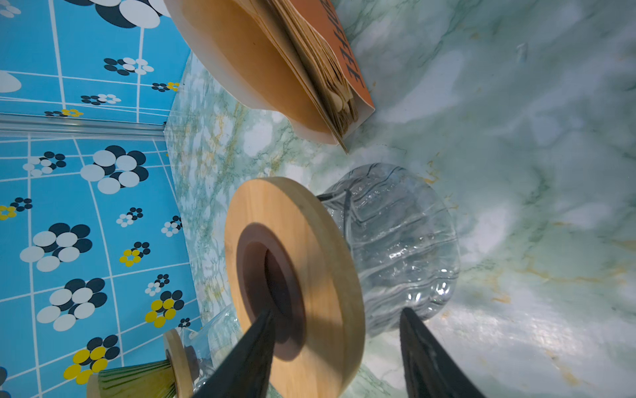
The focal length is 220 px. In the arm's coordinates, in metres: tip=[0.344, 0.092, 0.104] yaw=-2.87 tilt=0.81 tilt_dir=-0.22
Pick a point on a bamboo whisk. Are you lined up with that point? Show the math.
Bamboo whisk: pixel (131, 379)
Going straight down, the gripper lands at: (334, 320)
Error right in the picture ≈ -0.268 m
Error up in the picture ≈ -0.164 m
Picture right, in the arm's axes = (cos(yaw), sin(yaw)) = (cos(-2.87), sin(-2.87)) = (-0.963, -0.268)
Picture up, in the arm's axes = (-sin(yaw), cos(yaw)) = (0.268, -0.963)
Move = error right × picture right + error up × picture up = -0.268 × (-0.963, -0.268) + (-0.164) × (0.268, -0.963) = (0.214, 0.230) m
Goal = tip + move = (0.344, 0.092) + (0.214, 0.230) = (0.558, 0.322) m
Length of the move = √(0.214² + 0.230²) = 0.314 m
Lined up (within 0.02 m)? 0.314 ≥ 0.02, so no
